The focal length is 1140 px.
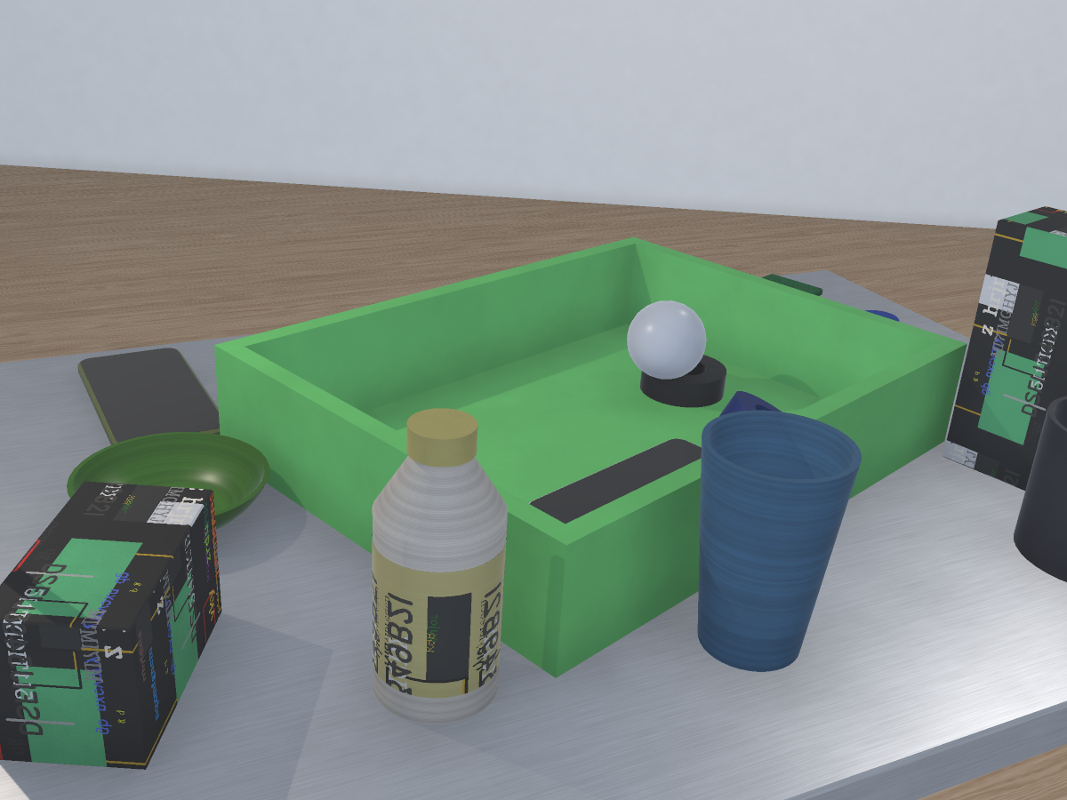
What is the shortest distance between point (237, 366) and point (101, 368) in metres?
0.189

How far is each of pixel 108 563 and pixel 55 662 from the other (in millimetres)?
49

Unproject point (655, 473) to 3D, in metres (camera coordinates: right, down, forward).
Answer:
(0.077, 0.046, 0.718)

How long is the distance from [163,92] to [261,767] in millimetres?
3789

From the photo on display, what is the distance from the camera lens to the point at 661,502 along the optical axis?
56.2 centimetres

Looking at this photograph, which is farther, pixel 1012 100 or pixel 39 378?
pixel 1012 100

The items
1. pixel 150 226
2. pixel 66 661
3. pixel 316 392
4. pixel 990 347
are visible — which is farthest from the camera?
pixel 150 226

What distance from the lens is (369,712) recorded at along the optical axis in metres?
0.517

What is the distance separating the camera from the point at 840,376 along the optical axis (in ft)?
2.763

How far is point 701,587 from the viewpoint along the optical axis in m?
0.563

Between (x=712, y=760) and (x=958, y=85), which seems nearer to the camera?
(x=712, y=760)

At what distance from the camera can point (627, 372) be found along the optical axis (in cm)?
88.3

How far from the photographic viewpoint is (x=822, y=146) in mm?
3881

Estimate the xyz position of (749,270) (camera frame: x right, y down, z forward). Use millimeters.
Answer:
(642, -385, 3389)

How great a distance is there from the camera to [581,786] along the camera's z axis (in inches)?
19.01

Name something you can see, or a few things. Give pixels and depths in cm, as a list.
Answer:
- box [107, 624]: 44.8 cm

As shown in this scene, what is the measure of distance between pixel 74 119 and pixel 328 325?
362.4 cm

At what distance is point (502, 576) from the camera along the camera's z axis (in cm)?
50.7
